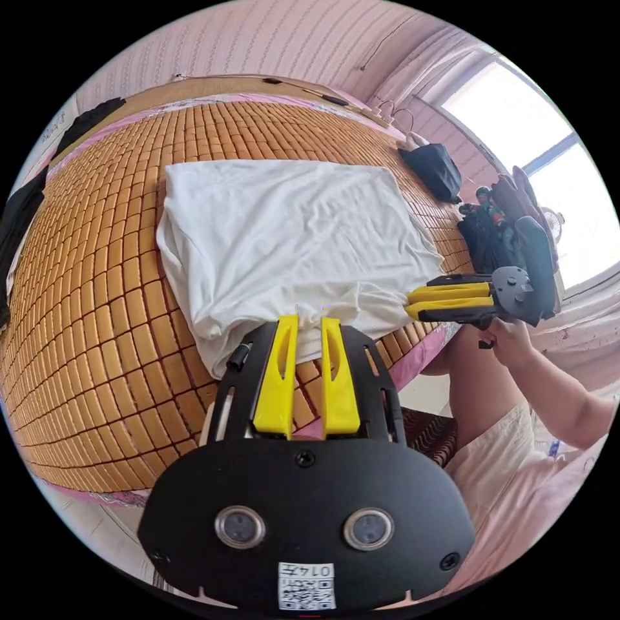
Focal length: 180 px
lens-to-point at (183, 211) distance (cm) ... 17.4
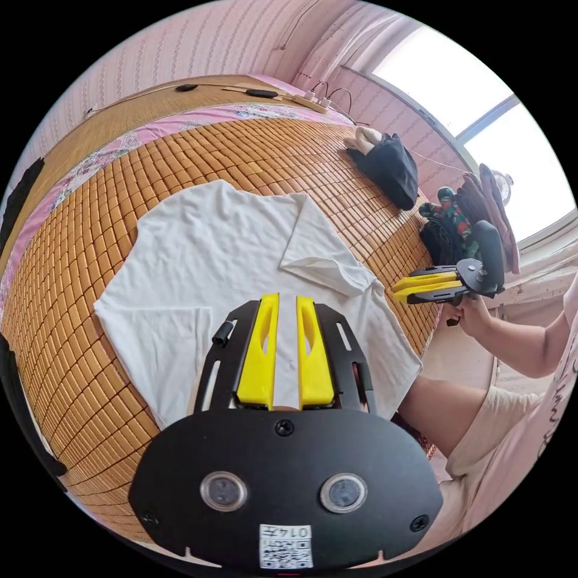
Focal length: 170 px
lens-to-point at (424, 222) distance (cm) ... 57.9
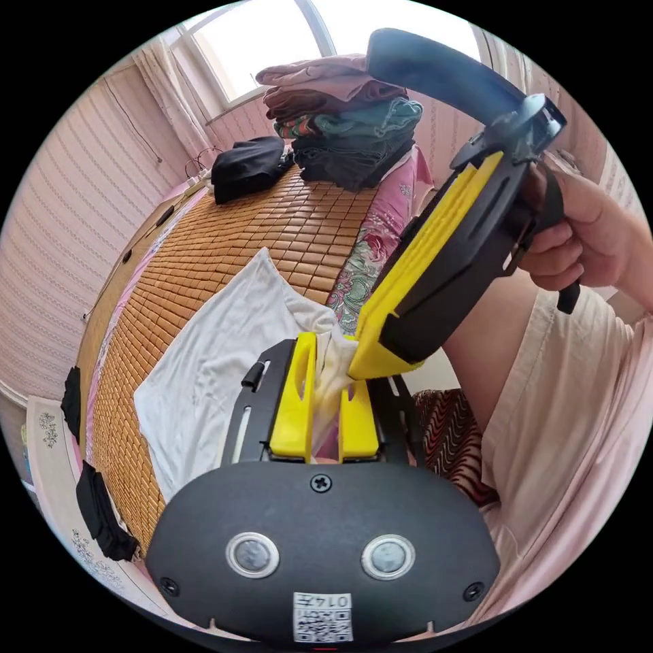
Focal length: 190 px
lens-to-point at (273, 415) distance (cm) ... 7.0
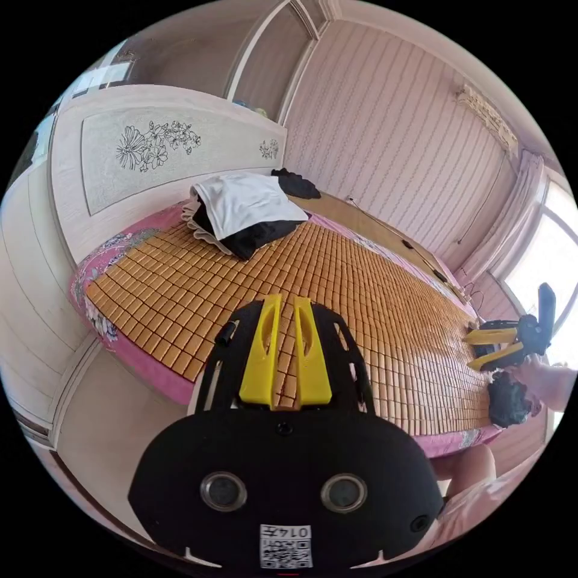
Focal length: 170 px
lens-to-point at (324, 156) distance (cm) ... 144.7
